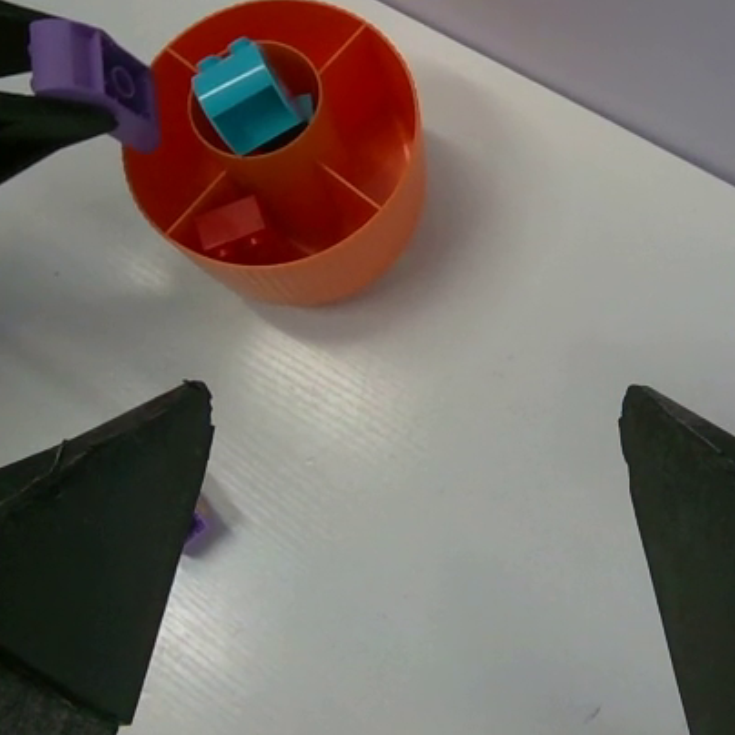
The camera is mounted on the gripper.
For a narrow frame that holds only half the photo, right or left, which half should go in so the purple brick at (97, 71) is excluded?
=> right
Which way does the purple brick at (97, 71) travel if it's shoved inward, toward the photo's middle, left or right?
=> right
